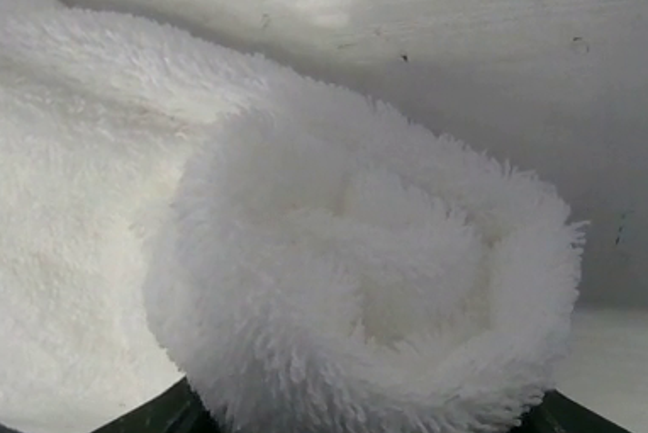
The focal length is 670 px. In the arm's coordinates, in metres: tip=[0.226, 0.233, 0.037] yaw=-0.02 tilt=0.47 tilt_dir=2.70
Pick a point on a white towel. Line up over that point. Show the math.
White towel: at (72, 204)
Where the gripper would land: (363, 355)
Offset right in the picture ≈ -0.082 m
Offset up in the picture ≈ 0.016 m
Picture right, in the arm's axes = (cos(yaw), sin(yaw)) = (cos(-0.02), sin(-0.02)) = (1.000, -0.020)
Picture up, in the arm's axes = (-sin(yaw), cos(yaw)) = (0.020, 1.000)
Move = offset right · picture right + offset up · picture up = -0.082 · (1.000, -0.020) + 0.016 · (0.020, 1.000) = (-0.082, 0.018) m
Target = tip + move = (0.226, 0.233) + (-0.082, 0.018) = (0.144, 0.251) m
Distance to move = √((-0.082)² + 0.018²) = 0.084 m
Lined up already (within 0.02 m)? 0.084 ≥ 0.02, so no
